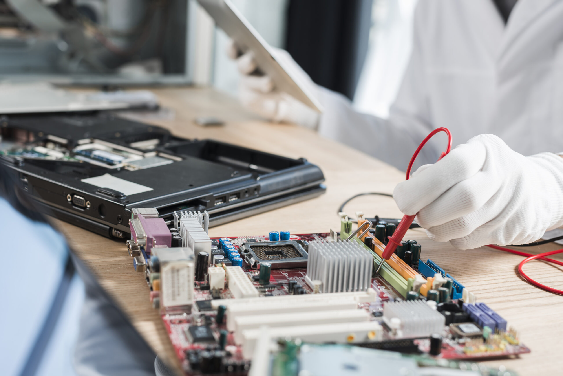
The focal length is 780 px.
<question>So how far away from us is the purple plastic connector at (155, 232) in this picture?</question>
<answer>around 41.4 cm</answer>
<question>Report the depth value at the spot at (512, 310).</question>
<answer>around 40.7 cm</answer>
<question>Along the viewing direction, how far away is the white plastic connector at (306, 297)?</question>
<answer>around 38.1 cm</answer>
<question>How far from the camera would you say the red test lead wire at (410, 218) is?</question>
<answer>around 42.9 cm</answer>
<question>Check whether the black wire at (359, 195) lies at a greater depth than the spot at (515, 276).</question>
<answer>yep</answer>
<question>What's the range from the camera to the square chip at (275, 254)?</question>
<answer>around 44.1 cm</answer>
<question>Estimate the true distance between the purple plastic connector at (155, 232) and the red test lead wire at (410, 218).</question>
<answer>around 13.9 cm</answer>
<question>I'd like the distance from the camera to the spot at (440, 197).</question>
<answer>around 42.0 cm</answer>
